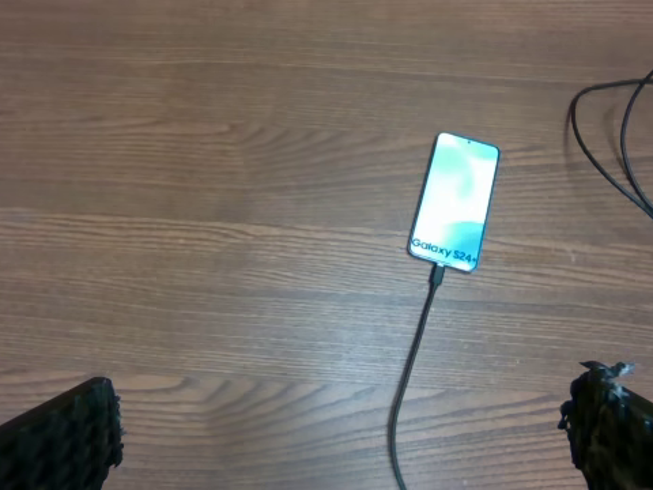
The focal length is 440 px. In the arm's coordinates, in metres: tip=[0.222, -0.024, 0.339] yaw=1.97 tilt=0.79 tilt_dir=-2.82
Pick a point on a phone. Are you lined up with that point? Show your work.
Phone: at (446, 237)
Spot straight below the gripper: (301, 399)
Error right in the picture ≈ 0.151 m
Error up in the picture ≈ 0.167 m
Picture right, in the arm's axes = (cos(yaw), sin(yaw)) = (cos(1.97), sin(1.97)) = (-0.389, 0.921)
Picture up, in the arm's axes = (-sin(yaw), cos(yaw)) = (-0.921, -0.389)
Move = error right × picture right + error up × picture up = 0.151 × (-0.389, 0.921) + 0.167 × (-0.921, -0.389) = (-0.213, 0.074) m
New position = tip + move = (0.222, -0.024) + (-0.213, 0.074) = (0.009, 0.050) m
Length of the move = √((-0.213)² + 0.074²) = 0.225 m
Lined up (within 0.02 m)? 0.225 ≥ 0.02, so no
